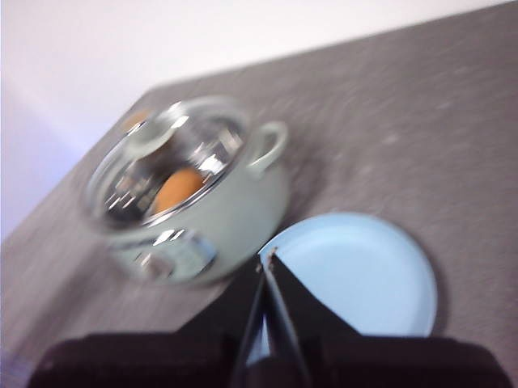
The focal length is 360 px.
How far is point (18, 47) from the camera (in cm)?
111.7
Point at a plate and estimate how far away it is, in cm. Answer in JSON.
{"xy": [357, 279], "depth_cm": 37.9}
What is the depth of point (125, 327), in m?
0.47
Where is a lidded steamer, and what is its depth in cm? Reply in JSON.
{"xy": [202, 218], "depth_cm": 37.7}
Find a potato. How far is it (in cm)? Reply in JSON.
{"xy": [179, 190], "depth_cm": 44.8}
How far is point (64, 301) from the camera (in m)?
0.56
